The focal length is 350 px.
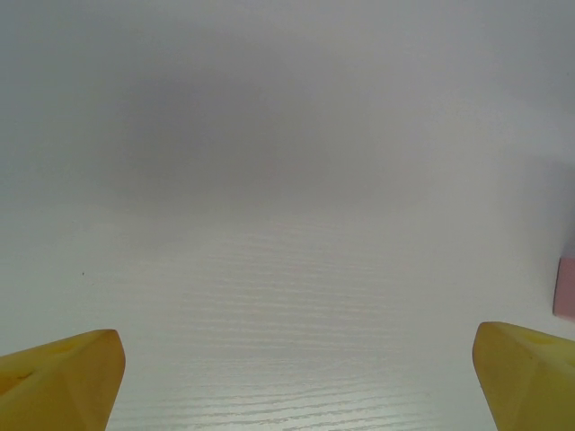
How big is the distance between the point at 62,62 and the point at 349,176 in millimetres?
162

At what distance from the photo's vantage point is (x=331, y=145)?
0.21 m

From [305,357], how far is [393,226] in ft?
0.31

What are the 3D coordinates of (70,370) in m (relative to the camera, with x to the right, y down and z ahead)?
(-0.046, 0.033, 0.075)

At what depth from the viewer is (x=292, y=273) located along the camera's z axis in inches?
7.73

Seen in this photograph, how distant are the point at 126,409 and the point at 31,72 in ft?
0.56

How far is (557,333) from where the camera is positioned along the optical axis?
244 mm

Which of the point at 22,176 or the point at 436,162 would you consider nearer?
the point at 22,176

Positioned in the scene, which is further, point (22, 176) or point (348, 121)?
point (348, 121)

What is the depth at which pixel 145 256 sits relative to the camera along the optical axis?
0.579 ft

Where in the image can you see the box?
(565, 287)

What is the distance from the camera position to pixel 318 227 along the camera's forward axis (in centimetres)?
20.3

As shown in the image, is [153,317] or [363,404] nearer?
[153,317]

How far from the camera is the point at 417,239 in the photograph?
220mm

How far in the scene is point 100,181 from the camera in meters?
0.17

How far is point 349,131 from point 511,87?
13.4 cm

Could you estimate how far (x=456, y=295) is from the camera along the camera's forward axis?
22.5cm

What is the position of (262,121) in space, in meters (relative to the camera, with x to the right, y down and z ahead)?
(-0.013, -0.053, 0.198)
